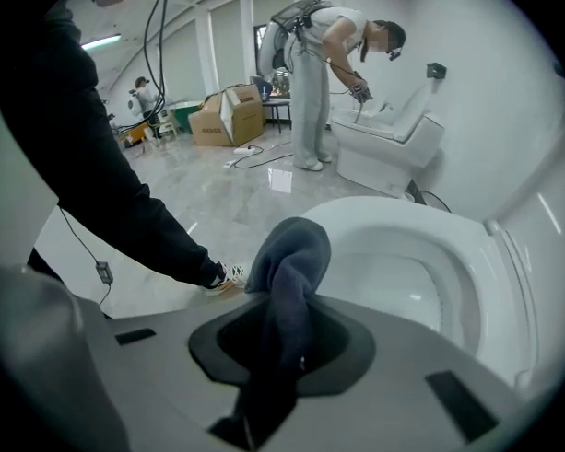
what depth is the dark blue-grey cloth at (289, 261) at
Answer: 10.4 cm.
what depth is the surface at (279, 181) at
Answer: 96.5 cm.
what depth is the surface at (377, 202) at
Answer: 18.2 cm.
